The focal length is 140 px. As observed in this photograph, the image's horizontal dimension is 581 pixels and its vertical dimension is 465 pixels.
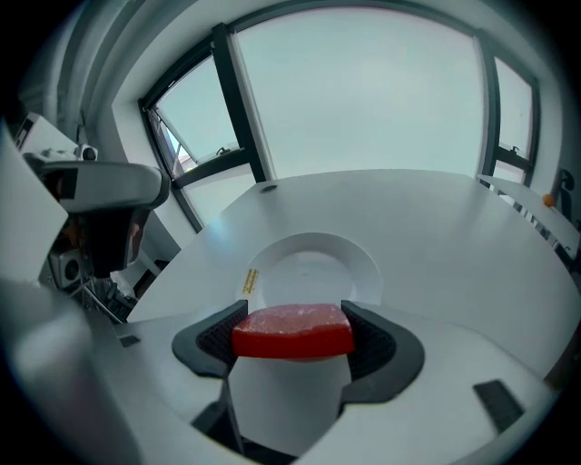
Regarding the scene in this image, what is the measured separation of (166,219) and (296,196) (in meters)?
1.28

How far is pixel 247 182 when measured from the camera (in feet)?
3.02

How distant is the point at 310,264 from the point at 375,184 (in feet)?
0.97

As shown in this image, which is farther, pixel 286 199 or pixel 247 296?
pixel 286 199

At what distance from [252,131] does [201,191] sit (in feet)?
2.38

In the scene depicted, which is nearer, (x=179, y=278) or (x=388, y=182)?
(x=179, y=278)

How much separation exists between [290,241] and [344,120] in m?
0.80

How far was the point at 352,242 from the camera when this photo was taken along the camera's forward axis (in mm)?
158

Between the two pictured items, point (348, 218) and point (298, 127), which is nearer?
point (348, 218)

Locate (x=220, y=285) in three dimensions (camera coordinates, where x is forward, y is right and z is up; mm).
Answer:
(166, -97, -72)

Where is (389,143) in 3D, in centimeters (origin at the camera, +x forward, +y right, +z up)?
(60.6, 56.3, 51.6)

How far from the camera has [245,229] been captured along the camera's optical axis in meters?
0.27

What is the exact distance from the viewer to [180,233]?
1.09 meters

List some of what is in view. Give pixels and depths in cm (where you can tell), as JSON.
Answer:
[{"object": "plate", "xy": [312, 269], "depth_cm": 15.5}, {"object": "table", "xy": [454, 226]}]

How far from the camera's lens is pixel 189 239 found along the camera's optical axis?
118.8 centimetres

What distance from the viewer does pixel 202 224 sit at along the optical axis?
131.2 centimetres

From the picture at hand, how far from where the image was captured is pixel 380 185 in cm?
30.3

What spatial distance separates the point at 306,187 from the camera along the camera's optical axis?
380 millimetres
